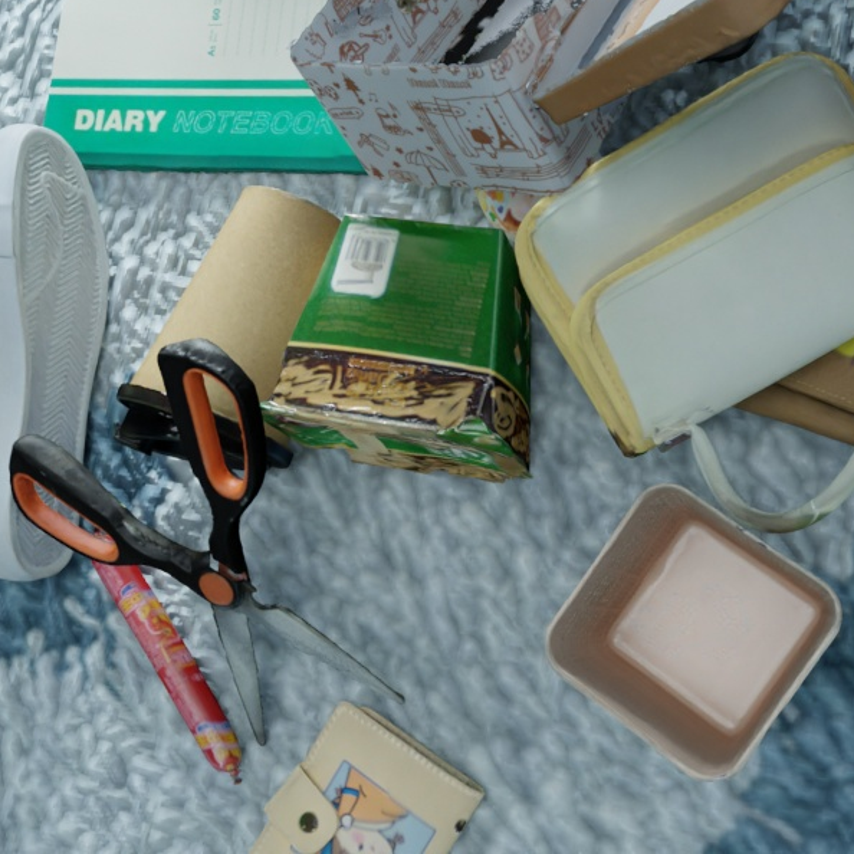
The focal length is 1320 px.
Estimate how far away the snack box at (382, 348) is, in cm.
62.2
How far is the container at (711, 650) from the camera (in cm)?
55.9
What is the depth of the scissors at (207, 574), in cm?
62.0
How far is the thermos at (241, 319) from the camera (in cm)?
66.7
